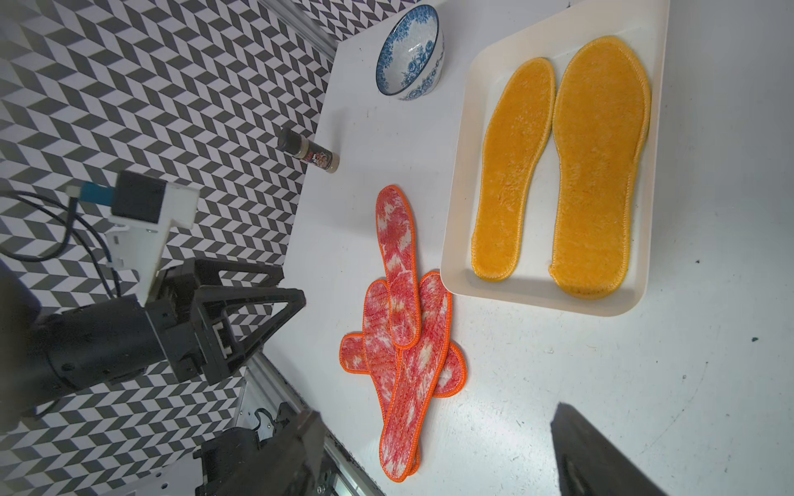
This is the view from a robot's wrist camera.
Query: For someone facing the lens head-on, which arm, left or right, could reach the yellow insole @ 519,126 without crossing their body?
Result: left
Query: Someone directly behind the camera, looking where it looks, wants to face the shallow white box @ 632,19. Should they turn left or right?
Result: right
Query: To move the yellow insole closer to the middle of the picture, which way would it have to go, left or right?
Result: left
